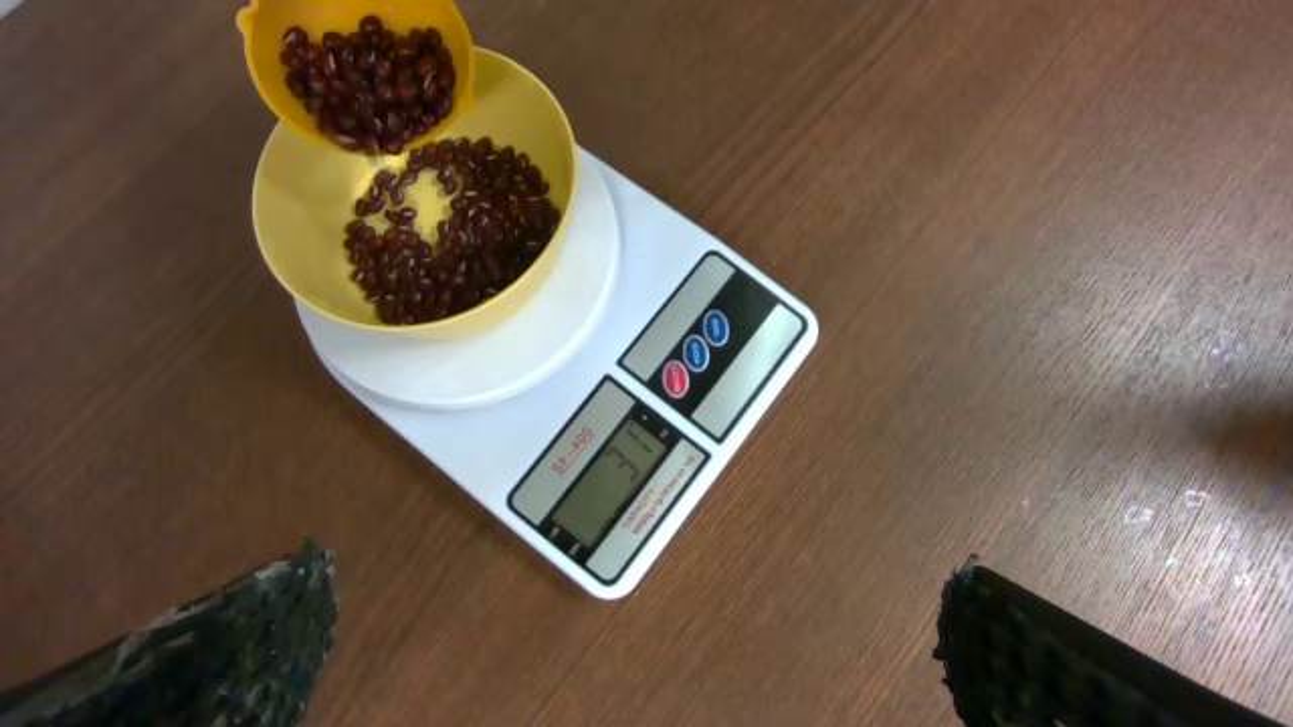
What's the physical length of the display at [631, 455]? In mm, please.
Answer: 52 millimetres
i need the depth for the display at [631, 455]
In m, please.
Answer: 0.273 metres
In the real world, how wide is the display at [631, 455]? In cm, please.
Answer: 2.1 centimetres
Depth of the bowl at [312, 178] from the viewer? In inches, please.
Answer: 10.3 inches
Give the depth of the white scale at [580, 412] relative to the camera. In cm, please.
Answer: 27.5 centimetres
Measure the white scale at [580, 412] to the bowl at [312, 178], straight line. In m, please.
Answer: 0.143 metres
